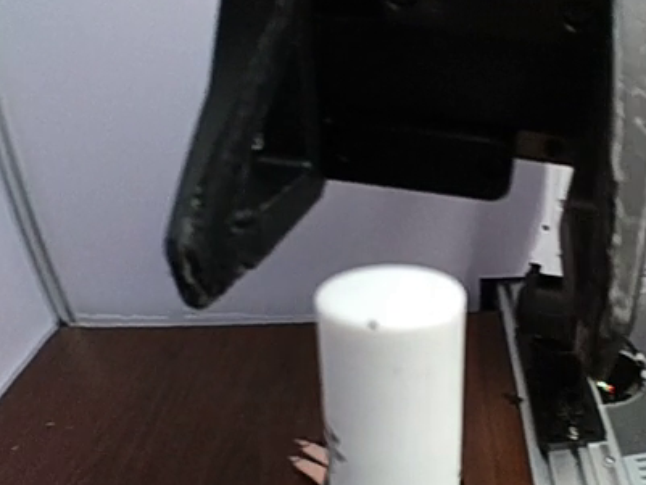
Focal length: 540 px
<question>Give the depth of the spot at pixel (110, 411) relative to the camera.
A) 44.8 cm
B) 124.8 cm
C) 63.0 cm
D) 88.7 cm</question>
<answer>C</answer>
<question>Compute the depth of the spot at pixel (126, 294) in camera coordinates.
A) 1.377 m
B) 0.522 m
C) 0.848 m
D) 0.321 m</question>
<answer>C</answer>
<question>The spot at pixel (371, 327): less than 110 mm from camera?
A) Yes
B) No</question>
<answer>A</answer>
